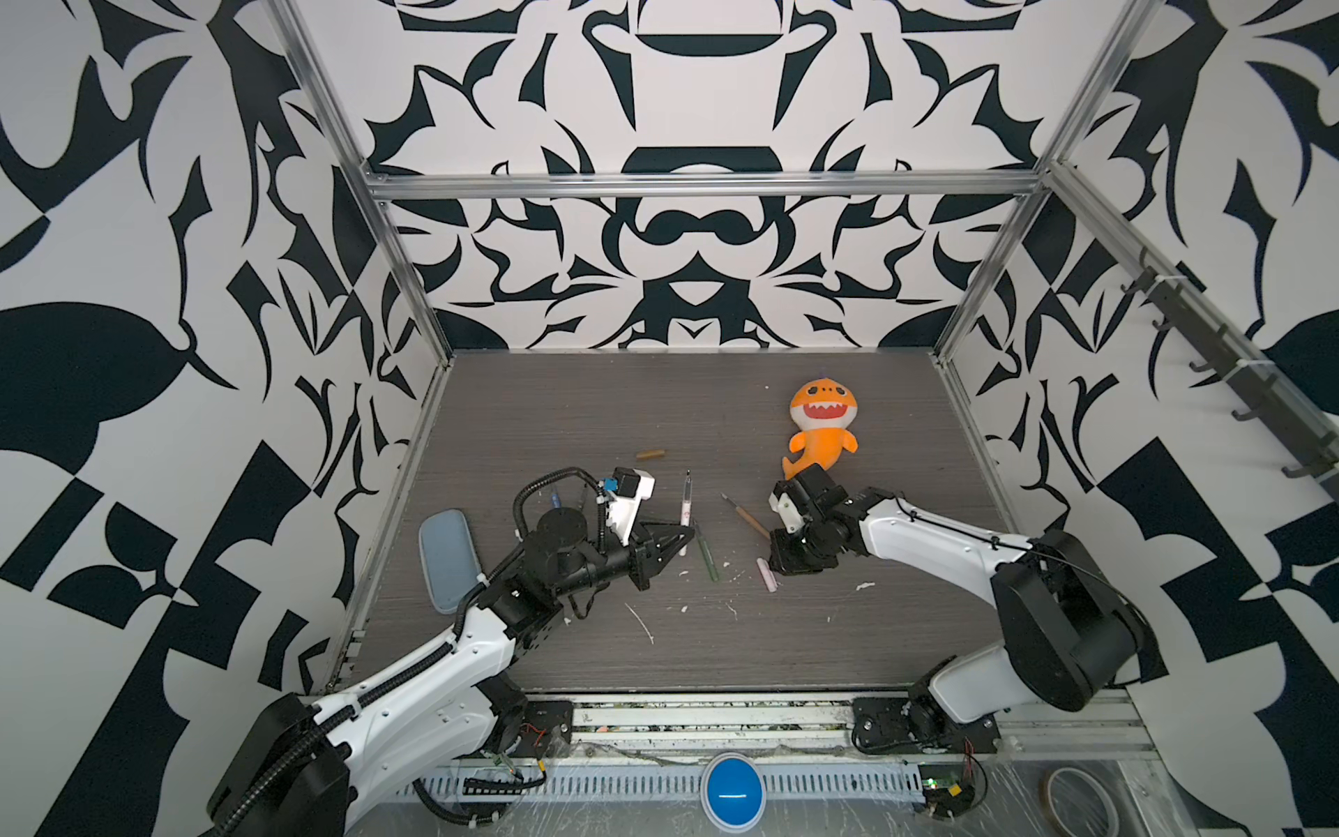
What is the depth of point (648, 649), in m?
0.829
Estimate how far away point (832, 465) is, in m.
1.017
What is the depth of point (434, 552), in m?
0.900
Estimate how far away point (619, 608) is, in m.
0.871
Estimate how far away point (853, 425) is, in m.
1.050
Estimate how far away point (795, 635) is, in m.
0.841
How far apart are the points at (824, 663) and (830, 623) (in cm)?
6.3
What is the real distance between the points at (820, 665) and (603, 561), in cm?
40.6
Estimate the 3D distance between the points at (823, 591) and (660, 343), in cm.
68.1
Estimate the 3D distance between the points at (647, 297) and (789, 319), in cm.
33.6
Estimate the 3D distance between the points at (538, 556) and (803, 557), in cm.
40.5
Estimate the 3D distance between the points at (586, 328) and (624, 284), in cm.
15.0
